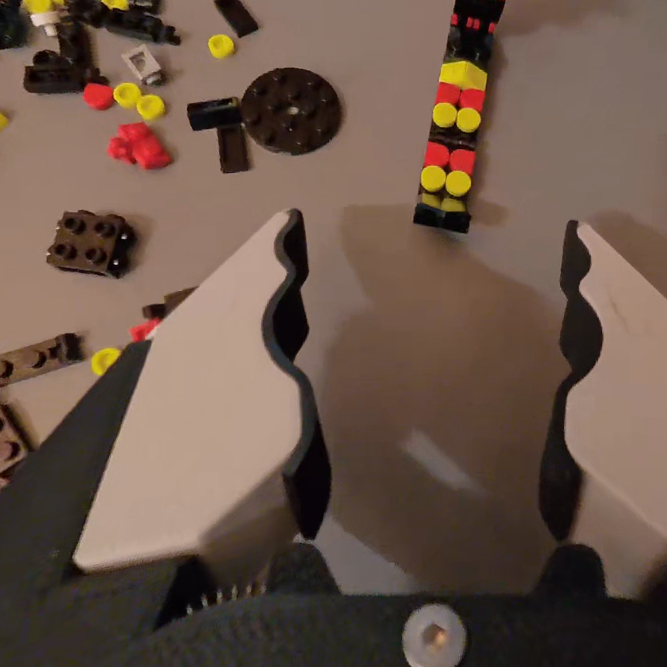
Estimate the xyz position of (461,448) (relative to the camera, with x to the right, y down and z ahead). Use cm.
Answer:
(3.9, 3.3, 15.7)

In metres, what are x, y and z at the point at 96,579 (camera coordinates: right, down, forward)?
(-0.024, 0.026, 0.069)

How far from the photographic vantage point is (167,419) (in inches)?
3.35

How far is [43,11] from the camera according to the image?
7.47 inches

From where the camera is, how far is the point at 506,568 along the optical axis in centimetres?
15.0

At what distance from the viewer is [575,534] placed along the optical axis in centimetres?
7.4

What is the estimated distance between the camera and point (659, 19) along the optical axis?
17.9 cm

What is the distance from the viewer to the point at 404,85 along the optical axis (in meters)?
0.181

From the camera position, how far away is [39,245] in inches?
7.01

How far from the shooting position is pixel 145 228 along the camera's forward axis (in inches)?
6.97

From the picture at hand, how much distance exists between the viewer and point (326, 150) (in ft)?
0.584
